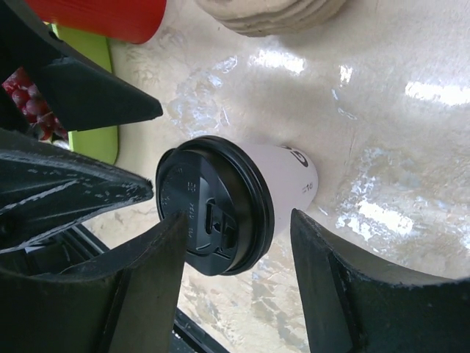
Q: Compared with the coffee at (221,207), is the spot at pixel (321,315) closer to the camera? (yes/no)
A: yes
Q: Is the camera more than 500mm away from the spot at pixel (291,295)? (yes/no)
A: no
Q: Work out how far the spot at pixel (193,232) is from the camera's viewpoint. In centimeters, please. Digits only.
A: 17.8
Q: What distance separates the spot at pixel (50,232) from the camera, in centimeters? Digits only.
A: 14.6
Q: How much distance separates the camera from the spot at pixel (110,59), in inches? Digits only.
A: 15.9
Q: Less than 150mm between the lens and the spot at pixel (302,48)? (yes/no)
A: no
